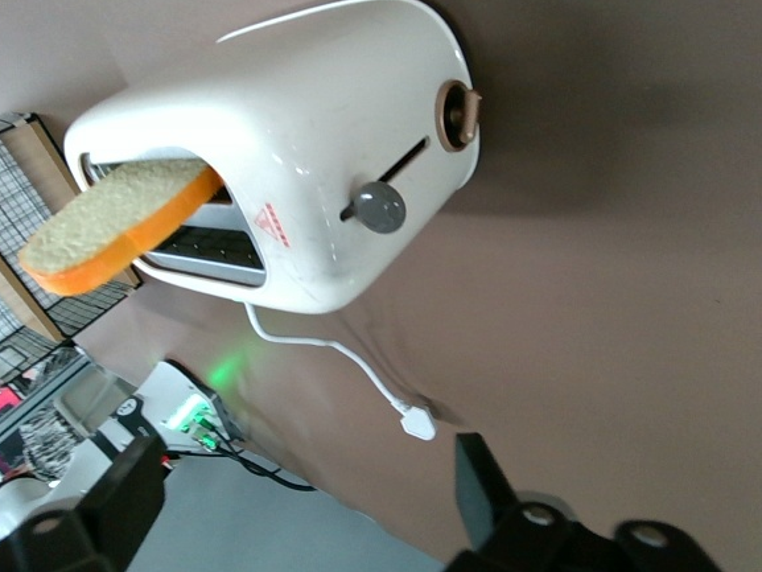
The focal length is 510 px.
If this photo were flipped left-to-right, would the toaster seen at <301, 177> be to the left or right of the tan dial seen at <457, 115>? right
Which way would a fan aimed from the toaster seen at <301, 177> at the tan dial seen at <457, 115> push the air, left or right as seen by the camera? right
